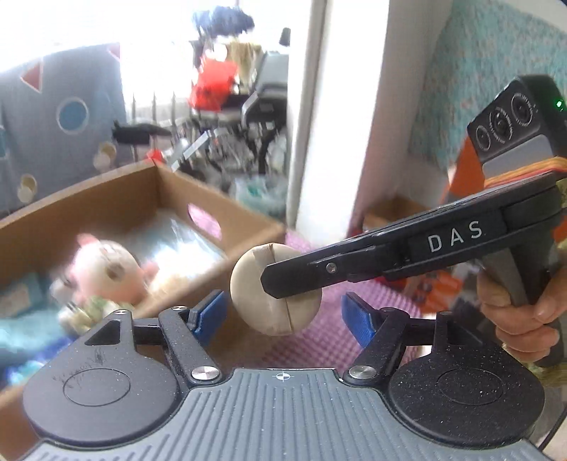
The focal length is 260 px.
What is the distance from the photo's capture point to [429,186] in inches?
48.01

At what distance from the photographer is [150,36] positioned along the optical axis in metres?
1.161

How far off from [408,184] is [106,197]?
132.4 cm

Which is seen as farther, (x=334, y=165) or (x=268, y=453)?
(x=334, y=165)

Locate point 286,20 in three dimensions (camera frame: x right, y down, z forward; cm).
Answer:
(1.0, -146.6, 139.9)

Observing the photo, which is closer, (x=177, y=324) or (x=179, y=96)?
(x=177, y=324)

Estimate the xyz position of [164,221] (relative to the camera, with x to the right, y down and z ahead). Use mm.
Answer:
(-192, -19, 396)

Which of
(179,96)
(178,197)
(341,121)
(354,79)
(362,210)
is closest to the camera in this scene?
(178,197)

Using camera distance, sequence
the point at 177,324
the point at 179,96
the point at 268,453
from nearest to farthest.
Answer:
1. the point at 268,453
2. the point at 177,324
3. the point at 179,96

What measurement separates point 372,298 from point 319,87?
0.870 meters

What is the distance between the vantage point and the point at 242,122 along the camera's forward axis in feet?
3.708

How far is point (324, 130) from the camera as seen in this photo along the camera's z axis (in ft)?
3.227

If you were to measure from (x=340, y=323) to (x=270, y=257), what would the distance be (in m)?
0.216

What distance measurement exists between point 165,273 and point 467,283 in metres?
0.817

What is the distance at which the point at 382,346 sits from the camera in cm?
7.4

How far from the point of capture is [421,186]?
124.3 centimetres

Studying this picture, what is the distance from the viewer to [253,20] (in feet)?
3.777

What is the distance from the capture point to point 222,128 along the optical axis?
114.3cm

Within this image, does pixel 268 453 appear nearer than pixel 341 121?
Yes

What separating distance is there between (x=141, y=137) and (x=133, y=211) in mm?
929

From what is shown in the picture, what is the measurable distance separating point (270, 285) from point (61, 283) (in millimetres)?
273

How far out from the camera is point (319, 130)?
1003 mm

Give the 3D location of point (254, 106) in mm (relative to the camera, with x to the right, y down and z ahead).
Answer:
(-139, -591, 1128)
